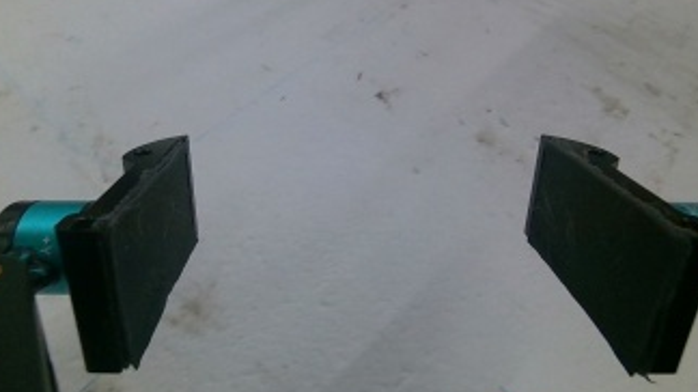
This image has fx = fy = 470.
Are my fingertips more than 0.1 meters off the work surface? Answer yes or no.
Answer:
no
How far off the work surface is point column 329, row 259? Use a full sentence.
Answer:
Point column 329, row 259 is 0.000 meters above the work surface.
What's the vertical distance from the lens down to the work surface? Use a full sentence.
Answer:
The camera is 0.152 meters above the work surface.
